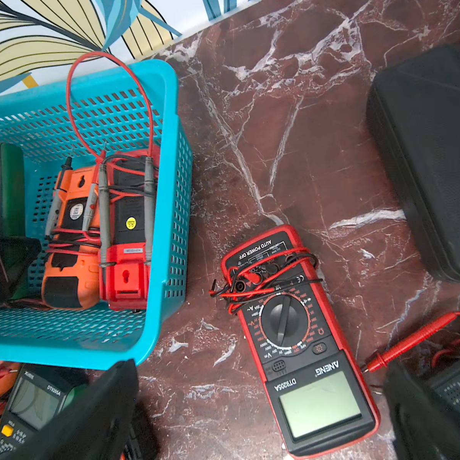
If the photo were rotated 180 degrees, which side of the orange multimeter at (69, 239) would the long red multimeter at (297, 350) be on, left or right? left
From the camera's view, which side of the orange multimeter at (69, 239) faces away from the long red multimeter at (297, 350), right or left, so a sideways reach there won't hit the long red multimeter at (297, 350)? left
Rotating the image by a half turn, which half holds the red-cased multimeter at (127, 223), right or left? right
